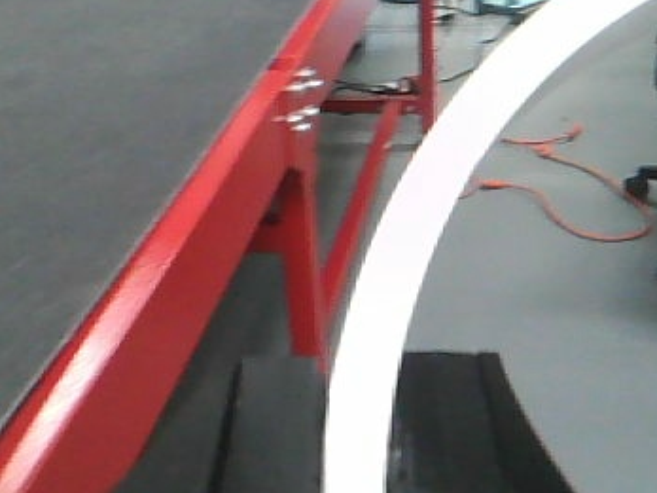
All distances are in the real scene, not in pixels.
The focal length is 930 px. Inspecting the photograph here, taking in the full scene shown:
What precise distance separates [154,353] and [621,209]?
7.322 ft

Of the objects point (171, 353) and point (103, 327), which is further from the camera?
point (171, 353)

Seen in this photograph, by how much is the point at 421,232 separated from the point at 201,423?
0.03 metres

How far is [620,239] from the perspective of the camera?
8.393 feet

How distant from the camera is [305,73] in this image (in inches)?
40.44

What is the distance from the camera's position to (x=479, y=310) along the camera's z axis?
234.2cm

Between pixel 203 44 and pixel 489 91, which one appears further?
pixel 203 44

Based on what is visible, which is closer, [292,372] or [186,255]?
[292,372]

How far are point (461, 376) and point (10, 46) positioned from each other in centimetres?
104.1

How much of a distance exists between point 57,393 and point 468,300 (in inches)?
74.02

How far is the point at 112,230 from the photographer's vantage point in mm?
742

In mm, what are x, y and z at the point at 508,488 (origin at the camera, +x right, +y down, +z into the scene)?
(16, 22, 88)

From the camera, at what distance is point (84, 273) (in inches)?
27.05

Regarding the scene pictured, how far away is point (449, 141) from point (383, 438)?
3.9 centimetres

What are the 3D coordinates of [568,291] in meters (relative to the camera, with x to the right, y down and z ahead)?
(0.600, 0.110, 2.370)

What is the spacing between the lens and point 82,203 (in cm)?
78.1

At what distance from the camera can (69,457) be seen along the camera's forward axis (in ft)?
1.82

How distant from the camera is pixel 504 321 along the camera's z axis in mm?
2292

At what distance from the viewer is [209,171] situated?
809mm

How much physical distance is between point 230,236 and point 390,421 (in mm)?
742

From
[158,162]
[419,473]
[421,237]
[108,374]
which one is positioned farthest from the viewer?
[158,162]

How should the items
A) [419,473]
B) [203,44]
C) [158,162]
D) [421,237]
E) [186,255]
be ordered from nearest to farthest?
[419,473] → [421,237] → [186,255] → [158,162] → [203,44]

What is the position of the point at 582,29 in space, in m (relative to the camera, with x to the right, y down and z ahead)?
(0.031, -0.026, 0.113)
